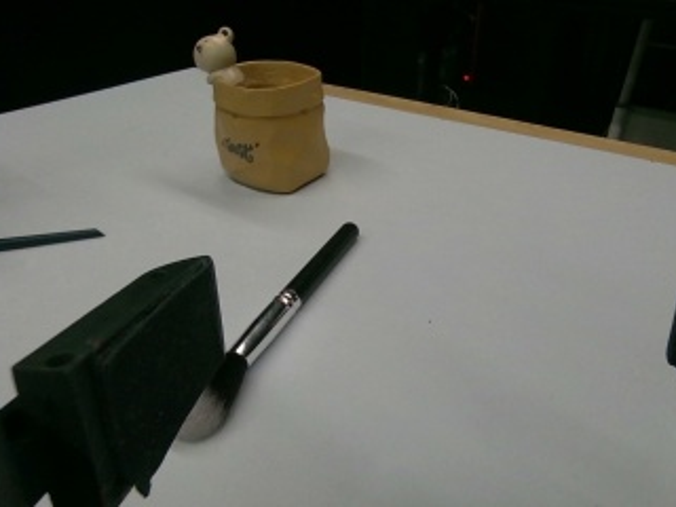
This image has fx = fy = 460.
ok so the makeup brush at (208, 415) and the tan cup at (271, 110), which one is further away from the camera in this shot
The tan cup
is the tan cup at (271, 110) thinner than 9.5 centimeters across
Yes
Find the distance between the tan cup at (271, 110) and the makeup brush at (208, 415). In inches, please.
~8.0 inches
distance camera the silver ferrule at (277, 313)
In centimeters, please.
~21.6 centimeters
